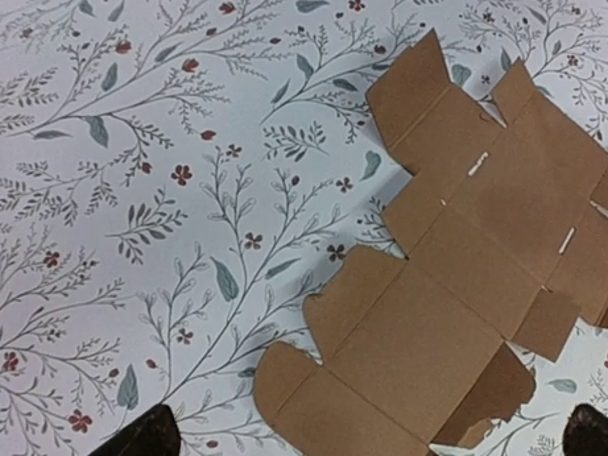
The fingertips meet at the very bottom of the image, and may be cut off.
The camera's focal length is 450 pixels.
With the gripper as reference, the cardboard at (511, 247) sits to the right.
The approach depth from the fingertips to the cardboard is about 25.0cm.
